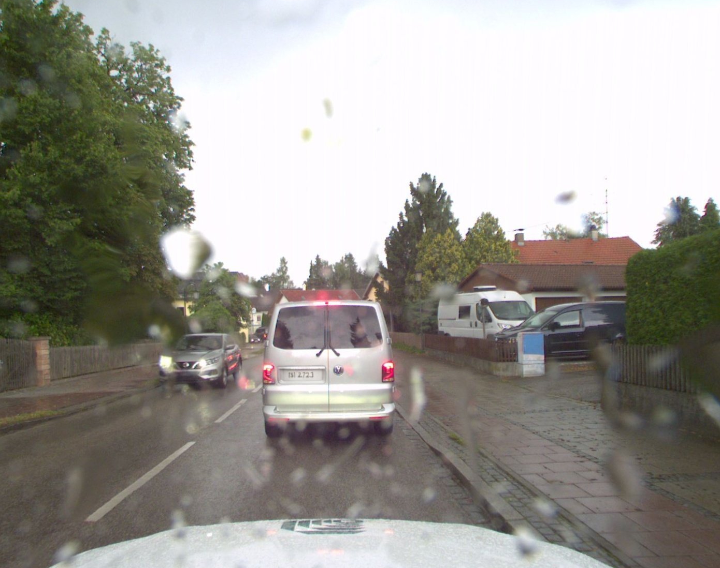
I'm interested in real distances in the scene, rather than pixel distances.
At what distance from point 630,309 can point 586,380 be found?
13.3 ft

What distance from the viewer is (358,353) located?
261 inches

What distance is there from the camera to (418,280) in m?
26.2

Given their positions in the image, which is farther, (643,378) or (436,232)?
(436,232)

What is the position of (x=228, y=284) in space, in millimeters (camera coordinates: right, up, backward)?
(-14395, -89, -53549)

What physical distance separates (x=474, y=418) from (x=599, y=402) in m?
2.53

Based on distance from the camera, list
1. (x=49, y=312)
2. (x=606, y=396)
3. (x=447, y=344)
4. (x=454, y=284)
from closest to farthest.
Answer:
(x=606, y=396) < (x=49, y=312) < (x=447, y=344) < (x=454, y=284)

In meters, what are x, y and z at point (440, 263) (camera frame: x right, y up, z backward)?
(4.32, 1.05, -28.55)

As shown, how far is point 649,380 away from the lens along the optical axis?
747cm

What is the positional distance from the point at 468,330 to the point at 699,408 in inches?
566

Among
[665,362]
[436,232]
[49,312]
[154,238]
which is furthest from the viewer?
[436,232]

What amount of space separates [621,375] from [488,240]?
22.0 m

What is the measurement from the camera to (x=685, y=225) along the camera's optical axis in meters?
58.8

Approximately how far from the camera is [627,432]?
6.51 metres

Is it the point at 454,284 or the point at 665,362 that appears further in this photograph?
the point at 454,284

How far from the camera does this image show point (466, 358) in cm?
1769

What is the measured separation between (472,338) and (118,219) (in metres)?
12.1

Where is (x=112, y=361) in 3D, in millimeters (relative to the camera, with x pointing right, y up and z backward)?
(-9895, -3032, -18999)

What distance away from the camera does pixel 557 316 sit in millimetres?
15542

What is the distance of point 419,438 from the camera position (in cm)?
642

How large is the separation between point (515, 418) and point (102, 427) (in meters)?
6.63

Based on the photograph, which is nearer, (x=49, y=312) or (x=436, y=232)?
(x=49, y=312)

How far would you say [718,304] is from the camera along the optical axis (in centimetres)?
639
